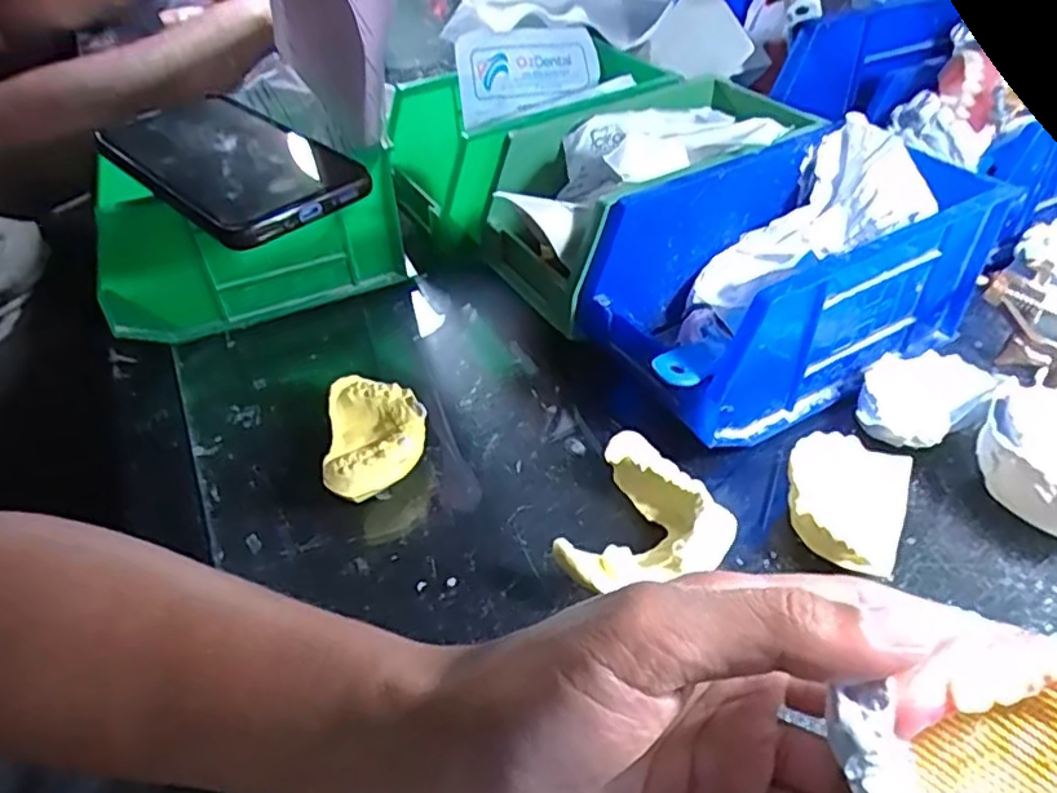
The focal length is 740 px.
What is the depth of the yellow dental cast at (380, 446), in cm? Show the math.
Opposite edges: (357, 374), (357, 503)
True span ≈ 5.9 cm
Span in the image = 503 - 374 = 129 px
Distance from the camera = focal length * true span / span in the image = 740 * 5.9 / 129 = 33.8 cm
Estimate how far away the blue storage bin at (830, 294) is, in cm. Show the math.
Opposite edges: (636, 373), (999, 181)
True span ≈ 19.5 cm
Span in the image = sqrt((999 - 636)^2 + (373 - 181)^2) = 411 px
Distance from the camera = focal length * true span / span in the image = 740 * 19.5 / 411 = 35.1 cm
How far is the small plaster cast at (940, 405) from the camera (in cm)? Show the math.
Opposite edges: (862, 380), (1007, 380)
True span ≈ 6.5 cm
Span in the image = 1007 - 862 = 145 px
Distance from the camera = focal length * true span / span in the image = 740 * 6.5 / 145 = 33.2 cm
